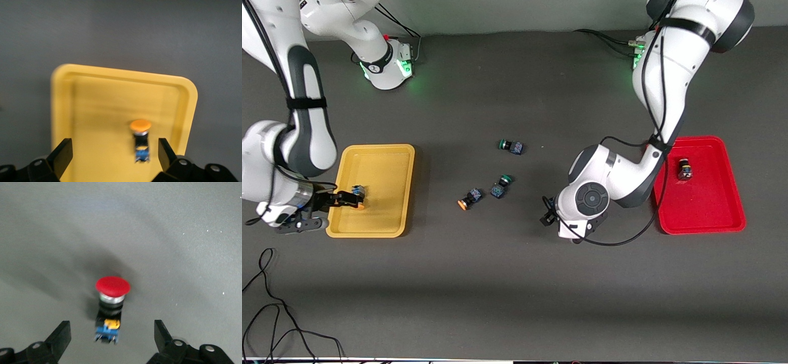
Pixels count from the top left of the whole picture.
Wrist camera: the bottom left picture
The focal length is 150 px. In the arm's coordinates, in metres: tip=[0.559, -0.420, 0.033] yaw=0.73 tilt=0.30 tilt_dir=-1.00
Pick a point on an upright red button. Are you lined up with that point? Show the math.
Upright red button: pixel (112, 292)
Where the gripper would land: (113, 326)
Error right in the image ≈ 0.000 m
Error up in the image ≈ 0.042 m
Image right, in the arm's axes = (cos(yaw), sin(yaw)) = (cos(0.73), sin(0.73)) = (0.745, 0.667)
Image up, in the arm's axes = (-sin(yaw), cos(yaw)) = (-0.667, 0.745)
Move = error right * image right + error up * image up = 0.000 * (0.745, 0.667) + 0.042 * (-0.667, 0.745) = (-0.028, 0.031) m
Target = tip + move = (0.559, -0.420) + (-0.028, 0.031) = (0.531, -0.389) m
Length of the move = sqrt((-0.028)^2 + 0.031^2) = 0.042 m
Lined up (within 0.02 m)? 0.042 >= 0.02, so no
